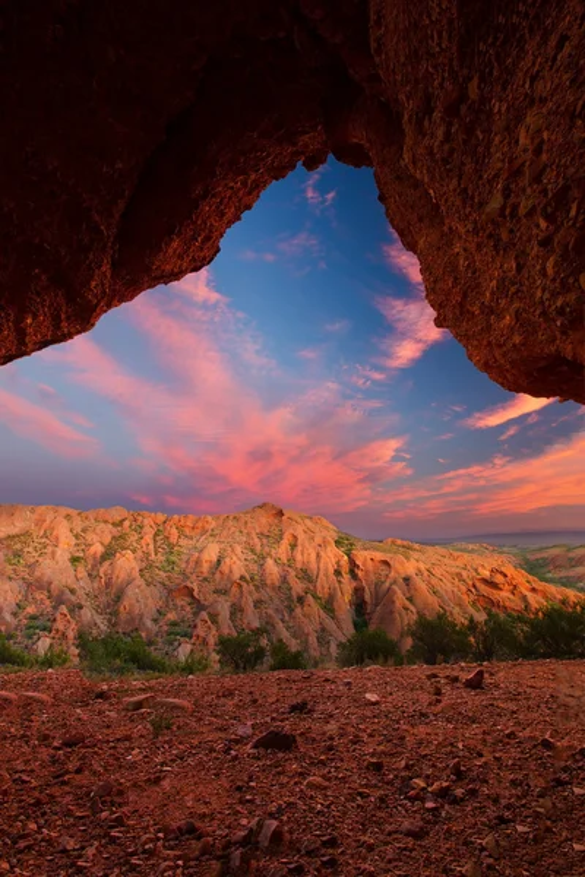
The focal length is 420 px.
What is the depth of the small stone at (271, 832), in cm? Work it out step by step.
Edges: (268, 818), (268, 849)
Actual size ≈ 20.7 cm
Apparent size = 849 − 818 = 31 px
Distance = focal length × actual size ÷ apparent size = 420 × 20.7 ÷ 31 = 280.5 cm
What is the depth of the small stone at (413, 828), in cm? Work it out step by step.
Edges: (400, 830), (426, 830)
Actual size ≈ 17.7 cm
Apparent size = 426 − 400 = 26 px
Distance = focal length × actual size ÷ apparent size = 420 × 17.7 ÷ 26 = 285.9 cm
